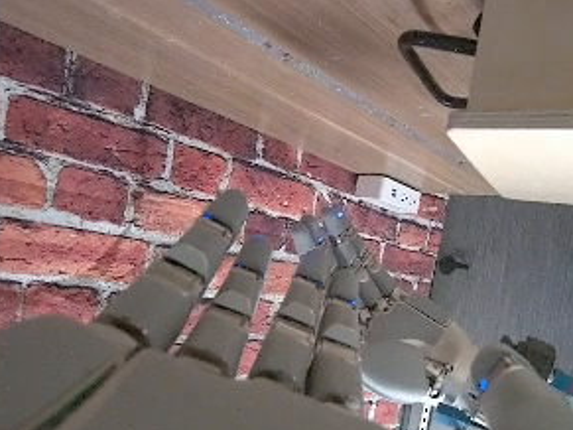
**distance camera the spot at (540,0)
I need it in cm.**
20 cm

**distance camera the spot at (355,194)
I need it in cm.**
93 cm

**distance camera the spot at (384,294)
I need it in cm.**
38 cm

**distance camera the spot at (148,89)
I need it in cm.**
66 cm

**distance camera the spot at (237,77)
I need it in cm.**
55 cm

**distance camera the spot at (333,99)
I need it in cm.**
55 cm

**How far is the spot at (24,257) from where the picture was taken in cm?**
57 cm

